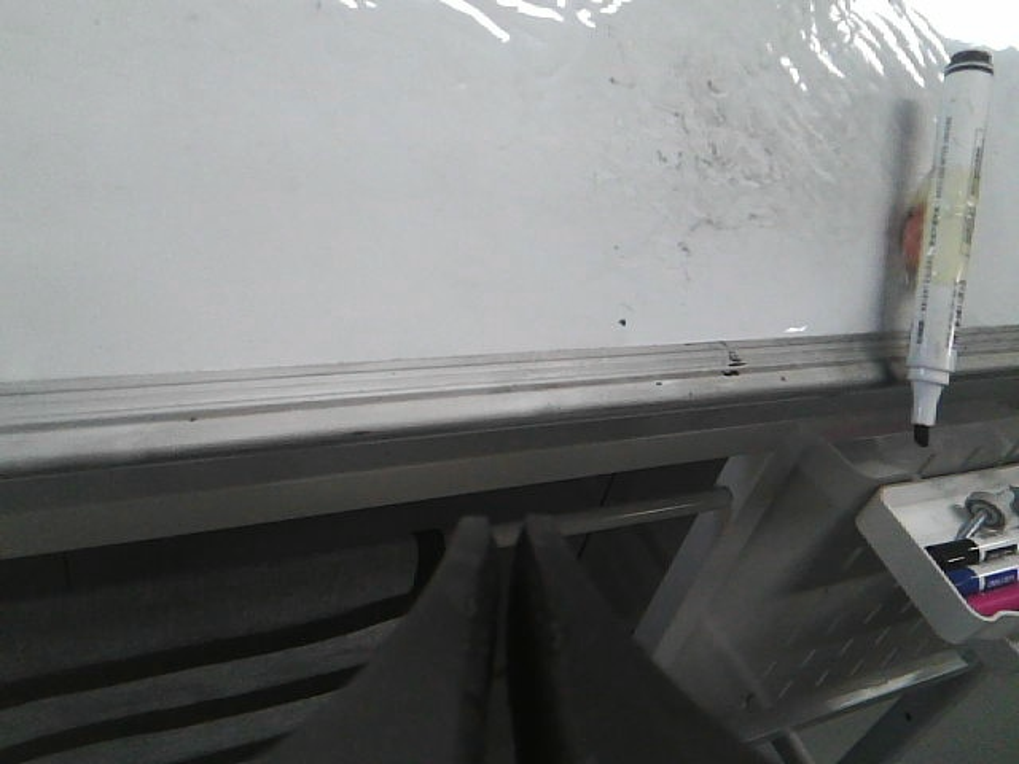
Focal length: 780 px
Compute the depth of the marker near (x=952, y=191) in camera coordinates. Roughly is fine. 0.28 m
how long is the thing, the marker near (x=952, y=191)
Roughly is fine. 0.14 m
